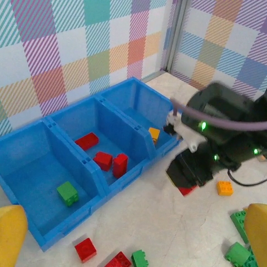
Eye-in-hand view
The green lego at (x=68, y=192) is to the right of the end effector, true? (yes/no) No
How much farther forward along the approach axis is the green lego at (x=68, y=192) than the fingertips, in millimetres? 309
